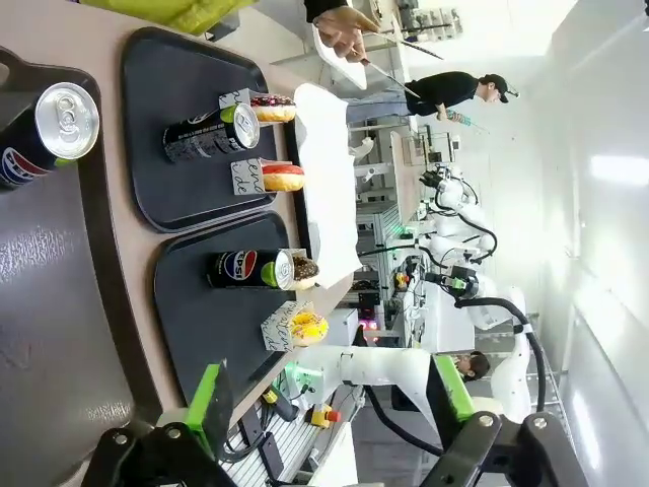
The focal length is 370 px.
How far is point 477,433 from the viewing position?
3.42 inches

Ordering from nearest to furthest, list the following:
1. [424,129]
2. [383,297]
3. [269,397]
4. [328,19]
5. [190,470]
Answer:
[190,470], [328,19], [269,397], [383,297], [424,129]

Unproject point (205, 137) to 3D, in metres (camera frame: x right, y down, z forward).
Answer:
(-0.138, -0.137, 0.371)

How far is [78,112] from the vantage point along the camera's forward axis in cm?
18.3

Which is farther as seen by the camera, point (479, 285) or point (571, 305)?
point (571, 305)

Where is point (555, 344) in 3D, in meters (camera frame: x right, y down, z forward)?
(2.564, 0.938, 3.584)

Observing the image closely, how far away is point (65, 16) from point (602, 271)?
340.6 cm

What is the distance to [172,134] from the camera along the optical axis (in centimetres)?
38.6

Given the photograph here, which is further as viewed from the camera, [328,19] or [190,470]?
[328,19]

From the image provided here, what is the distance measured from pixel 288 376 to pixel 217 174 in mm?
676

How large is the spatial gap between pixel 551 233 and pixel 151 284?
4.188 meters

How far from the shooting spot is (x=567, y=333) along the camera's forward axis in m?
3.259

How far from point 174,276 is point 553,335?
4.342 m

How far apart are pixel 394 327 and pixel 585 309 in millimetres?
1847

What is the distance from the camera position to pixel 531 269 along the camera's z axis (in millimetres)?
3986

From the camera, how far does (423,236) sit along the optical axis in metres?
2.761

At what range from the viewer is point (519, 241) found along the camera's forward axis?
397.3 centimetres

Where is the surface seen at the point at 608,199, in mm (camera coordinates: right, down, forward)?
(2170, -492, 2256)

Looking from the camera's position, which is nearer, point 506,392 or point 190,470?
point 190,470

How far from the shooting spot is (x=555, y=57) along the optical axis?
261.0 centimetres

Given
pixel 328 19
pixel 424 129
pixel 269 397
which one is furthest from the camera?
pixel 424 129

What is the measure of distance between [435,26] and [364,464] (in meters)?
4.520

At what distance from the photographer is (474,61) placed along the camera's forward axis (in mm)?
3144
